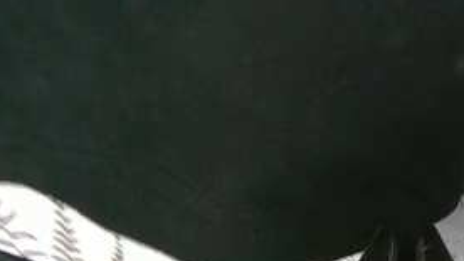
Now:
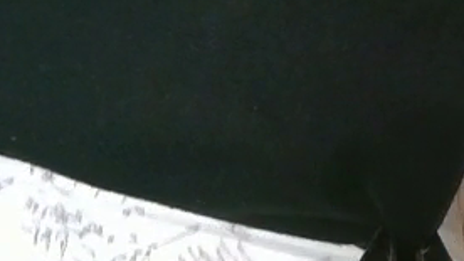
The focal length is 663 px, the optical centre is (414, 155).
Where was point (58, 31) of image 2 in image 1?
out of view
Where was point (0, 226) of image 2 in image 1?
out of view
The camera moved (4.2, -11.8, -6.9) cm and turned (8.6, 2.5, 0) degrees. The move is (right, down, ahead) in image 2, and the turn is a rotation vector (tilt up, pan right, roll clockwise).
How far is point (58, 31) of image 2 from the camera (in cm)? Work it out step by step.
In image 1: out of view, so can't triangulate
Depth by eye ≈ 16.7 cm
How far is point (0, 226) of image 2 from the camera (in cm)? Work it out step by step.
In image 1: out of view, so can't triangulate
Depth by eye ≈ 20.5 cm
